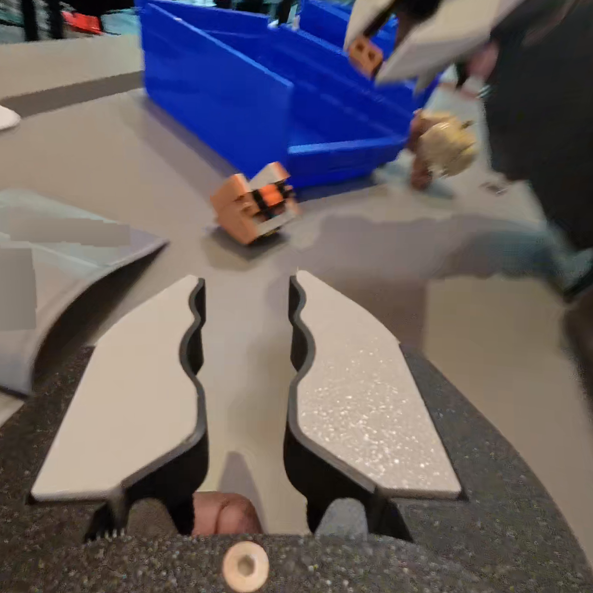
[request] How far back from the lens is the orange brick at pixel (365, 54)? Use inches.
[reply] 7.9 inches
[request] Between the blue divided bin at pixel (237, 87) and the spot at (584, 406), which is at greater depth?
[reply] the blue divided bin at pixel (237, 87)
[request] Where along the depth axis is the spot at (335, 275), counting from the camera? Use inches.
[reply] 12.8 inches
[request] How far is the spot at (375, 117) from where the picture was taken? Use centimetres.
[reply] 49.7 centimetres
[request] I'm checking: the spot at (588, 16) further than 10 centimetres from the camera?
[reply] yes
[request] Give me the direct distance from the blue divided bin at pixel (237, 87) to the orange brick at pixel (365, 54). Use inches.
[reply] 8.0 inches
